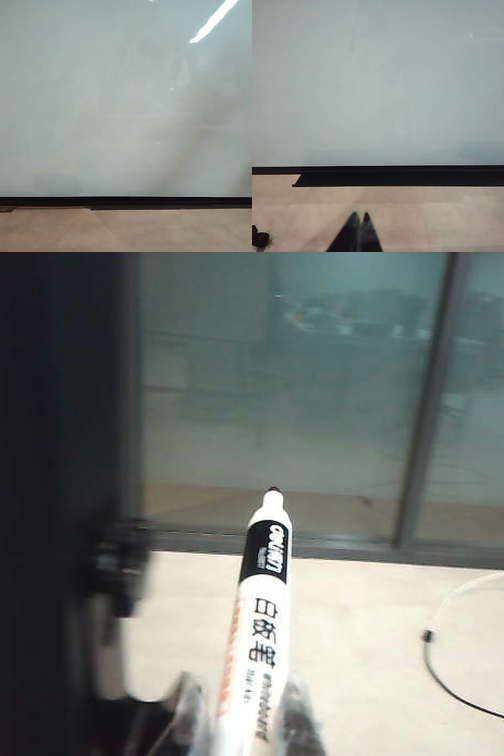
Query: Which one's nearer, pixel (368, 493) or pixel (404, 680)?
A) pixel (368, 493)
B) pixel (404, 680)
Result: B) pixel (404, 680)
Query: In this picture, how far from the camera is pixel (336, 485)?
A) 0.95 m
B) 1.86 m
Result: B) 1.86 m
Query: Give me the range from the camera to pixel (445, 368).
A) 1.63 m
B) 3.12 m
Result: A) 1.63 m
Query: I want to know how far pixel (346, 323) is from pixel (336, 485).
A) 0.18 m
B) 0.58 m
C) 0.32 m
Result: B) 0.58 m
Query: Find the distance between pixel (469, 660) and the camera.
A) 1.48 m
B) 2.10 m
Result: A) 1.48 m
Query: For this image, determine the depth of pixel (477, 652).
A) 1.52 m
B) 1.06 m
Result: A) 1.52 m
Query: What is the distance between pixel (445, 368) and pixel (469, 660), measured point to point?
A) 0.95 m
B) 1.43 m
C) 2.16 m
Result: A) 0.95 m
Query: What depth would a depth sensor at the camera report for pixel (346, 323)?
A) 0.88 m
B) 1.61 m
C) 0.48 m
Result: B) 1.61 m
